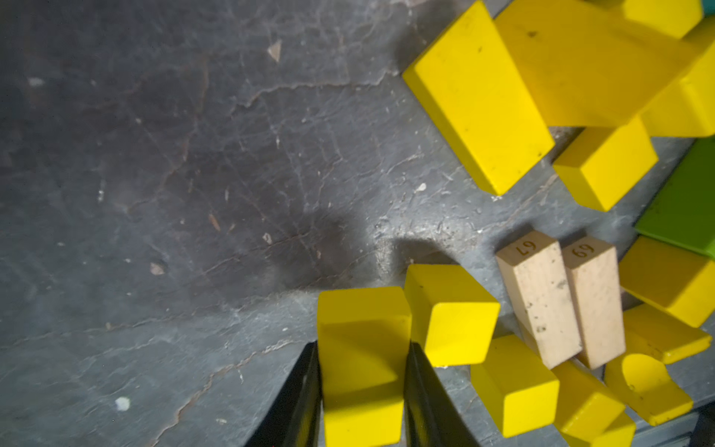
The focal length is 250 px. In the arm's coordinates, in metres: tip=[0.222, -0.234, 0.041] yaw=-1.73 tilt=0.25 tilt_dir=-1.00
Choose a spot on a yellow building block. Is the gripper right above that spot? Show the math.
Yellow building block: at (363, 309)
Where the gripper would land: (360, 358)
Gap right in the image ≈ 0.000 m
Gap up in the image ≈ 0.025 m
Image right, in the arm's axes = (cos(yaw), sin(yaw)) = (cos(-1.73), sin(-1.73)) = (-0.159, -0.987)
Image up, in the arm's axes = (-sin(yaw), cos(yaw)) = (0.987, -0.159)
Move = gap right × image right + gap up × image up = 0.000 × (-0.159, -0.987) + 0.025 × (0.987, -0.159) = (0.025, -0.004) m
Target = tip + move = (0.222, -0.234) + (0.025, -0.004) = (0.247, -0.238) m
Distance to move = √(0.025² + (-0.004)²) = 0.025 m
Lined up (within 0.02 m)? 0.025 ≥ 0.02, so no
